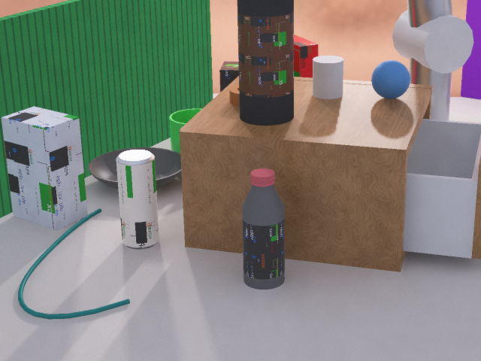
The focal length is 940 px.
1. Camera-to-spot at 116,77 range, in centimetres?
192 cm
2. Find the depth of the spot at 386,208. Use centimetres.
123 cm
3. Pick the nearer of the spot at 470,59 and the bottle at 263,233.
the bottle at 263,233
4. What is the true 3D distance from the bottle at 263,233 to the can at 137,198, in centimetres?
21 cm
5. What depth would a depth sensor at the camera report for the cylinder at 328,77, in centimetres?
139 cm
